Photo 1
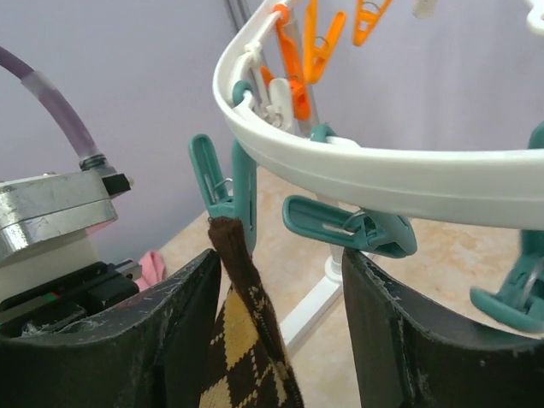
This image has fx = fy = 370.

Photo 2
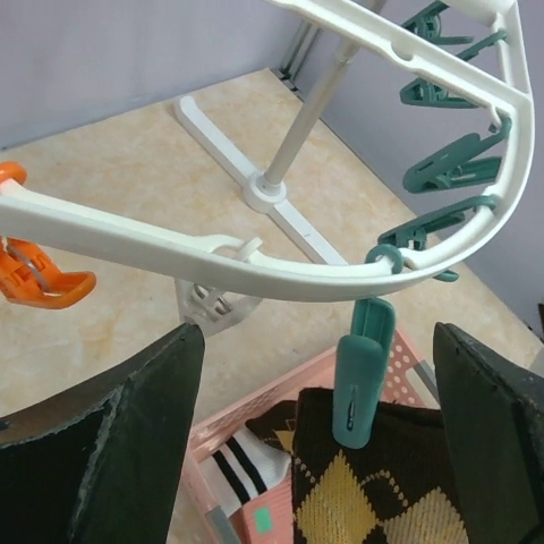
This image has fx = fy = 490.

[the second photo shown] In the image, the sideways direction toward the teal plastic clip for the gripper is right.
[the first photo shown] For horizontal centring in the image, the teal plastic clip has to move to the left.
